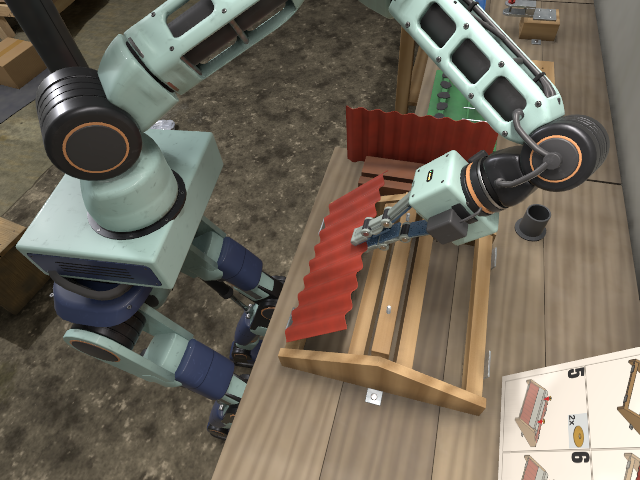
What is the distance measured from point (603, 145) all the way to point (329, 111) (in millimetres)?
1997

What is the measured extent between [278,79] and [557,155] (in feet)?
7.61

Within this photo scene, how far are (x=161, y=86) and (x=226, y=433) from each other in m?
1.09

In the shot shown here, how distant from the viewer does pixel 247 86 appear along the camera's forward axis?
248.5cm

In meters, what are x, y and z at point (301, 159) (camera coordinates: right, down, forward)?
(-0.090, -0.390, 2.102)

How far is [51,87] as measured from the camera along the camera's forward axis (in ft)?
1.68

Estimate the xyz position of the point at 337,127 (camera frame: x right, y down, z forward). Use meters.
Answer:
(0.090, -0.575, 2.219)

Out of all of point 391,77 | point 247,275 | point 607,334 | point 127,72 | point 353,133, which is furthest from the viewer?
point 391,77

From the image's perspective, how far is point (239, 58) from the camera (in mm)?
2662

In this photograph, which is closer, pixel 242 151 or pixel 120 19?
pixel 242 151

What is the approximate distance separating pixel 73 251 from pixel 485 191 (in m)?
0.55

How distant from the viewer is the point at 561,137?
0.39 metres

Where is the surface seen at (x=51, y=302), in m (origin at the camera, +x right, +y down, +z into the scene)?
(-1.071, 0.249, 1.731)

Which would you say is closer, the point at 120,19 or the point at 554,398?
the point at 554,398

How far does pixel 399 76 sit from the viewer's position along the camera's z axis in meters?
1.66

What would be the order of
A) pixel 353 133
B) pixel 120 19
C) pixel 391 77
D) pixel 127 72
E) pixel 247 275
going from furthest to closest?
pixel 120 19 > pixel 391 77 > pixel 247 275 > pixel 353 133 > pixel 127 72

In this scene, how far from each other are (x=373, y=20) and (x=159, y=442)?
8.692 ft

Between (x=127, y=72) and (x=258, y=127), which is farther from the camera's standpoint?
(x=258, y=127)

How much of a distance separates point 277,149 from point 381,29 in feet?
3.97

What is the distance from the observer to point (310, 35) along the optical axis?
108.49 inches

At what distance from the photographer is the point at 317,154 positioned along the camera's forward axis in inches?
83.22

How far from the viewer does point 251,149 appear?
217.0cm

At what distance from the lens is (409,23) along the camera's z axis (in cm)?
45.7
